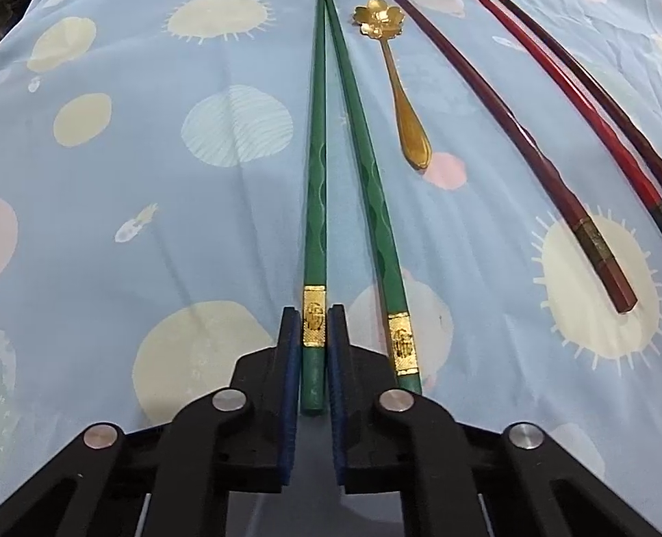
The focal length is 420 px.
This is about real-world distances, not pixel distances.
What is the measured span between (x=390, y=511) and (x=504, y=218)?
4.23 inches

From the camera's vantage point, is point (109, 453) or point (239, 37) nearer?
point (109, 453)

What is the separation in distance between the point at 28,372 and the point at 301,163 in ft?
0.422

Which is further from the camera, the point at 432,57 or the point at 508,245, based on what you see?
the point at 432,57

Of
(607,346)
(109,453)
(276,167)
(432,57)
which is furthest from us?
(432,57)

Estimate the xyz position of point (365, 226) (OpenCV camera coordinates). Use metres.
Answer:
(0.012, -0.015, 0.145)

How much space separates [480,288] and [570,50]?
0.178 m

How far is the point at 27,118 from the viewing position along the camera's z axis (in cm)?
16.9

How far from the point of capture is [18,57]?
195 millimetres

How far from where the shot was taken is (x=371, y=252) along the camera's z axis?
0.141m

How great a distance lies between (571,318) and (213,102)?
17.0 centimetres

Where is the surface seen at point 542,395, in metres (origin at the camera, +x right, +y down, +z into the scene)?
(0.067, 0.042, 0.118)

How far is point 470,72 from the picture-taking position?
180 millimetres

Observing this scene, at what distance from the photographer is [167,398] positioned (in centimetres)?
11.8

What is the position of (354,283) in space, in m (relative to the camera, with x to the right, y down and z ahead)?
(0.007, 0.005, 0.136)

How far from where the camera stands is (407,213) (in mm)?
147

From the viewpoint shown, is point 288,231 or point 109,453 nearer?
point 109,453

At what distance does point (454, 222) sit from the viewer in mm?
146

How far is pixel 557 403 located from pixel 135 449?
118 millimetres

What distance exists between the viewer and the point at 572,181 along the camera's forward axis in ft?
0.509

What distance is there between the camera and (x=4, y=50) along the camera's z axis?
0.645 ft

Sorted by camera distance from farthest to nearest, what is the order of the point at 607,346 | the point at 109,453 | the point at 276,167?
the point at 276,167 > the point at 607,346 > the point at 109,453

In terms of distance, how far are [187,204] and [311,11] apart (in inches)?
5.65
